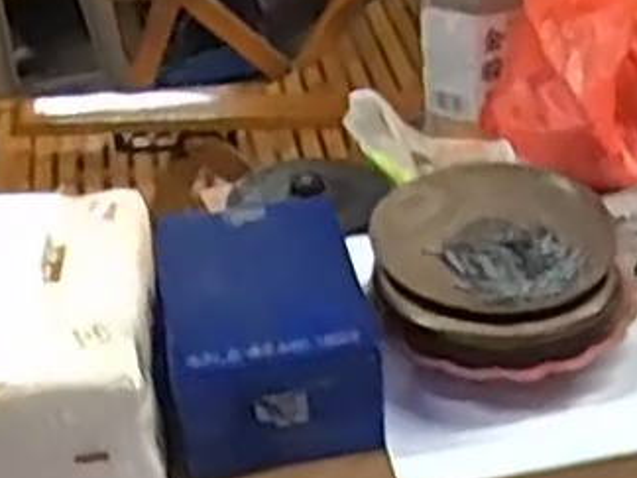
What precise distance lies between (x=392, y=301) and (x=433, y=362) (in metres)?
0.035

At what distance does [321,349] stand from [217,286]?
85 millimetres

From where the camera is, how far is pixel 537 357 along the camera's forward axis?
22.14 inches

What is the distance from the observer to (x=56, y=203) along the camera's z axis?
1.940 ft

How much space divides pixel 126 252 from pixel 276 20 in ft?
5.354

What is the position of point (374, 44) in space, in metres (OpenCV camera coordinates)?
(0.078, -0.264, 1.709)

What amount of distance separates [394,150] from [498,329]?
358 mm

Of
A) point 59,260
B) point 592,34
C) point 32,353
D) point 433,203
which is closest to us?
point 32,353

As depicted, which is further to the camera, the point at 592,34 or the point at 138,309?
the point at 592,34

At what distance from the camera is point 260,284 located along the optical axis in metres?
0.588

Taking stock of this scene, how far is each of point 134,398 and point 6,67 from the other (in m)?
1.862

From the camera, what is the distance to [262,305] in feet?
1.878

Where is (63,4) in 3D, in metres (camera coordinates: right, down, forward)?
(-0.442, -0.407, 2.254)

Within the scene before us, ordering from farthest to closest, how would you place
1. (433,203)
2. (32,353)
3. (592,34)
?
(592,34) > (433,203) > (32,353)

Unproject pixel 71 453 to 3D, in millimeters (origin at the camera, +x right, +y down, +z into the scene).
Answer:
(-100, 87, 507)

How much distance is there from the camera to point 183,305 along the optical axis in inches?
22.84

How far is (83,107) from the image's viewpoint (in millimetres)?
1732

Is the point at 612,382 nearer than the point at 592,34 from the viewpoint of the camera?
Yes

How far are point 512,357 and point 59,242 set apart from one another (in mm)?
208

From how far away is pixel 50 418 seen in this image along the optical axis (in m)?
0.498

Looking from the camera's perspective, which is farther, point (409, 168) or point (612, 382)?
point (409, 168)

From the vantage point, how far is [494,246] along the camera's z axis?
0.605m

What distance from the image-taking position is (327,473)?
0.576 m
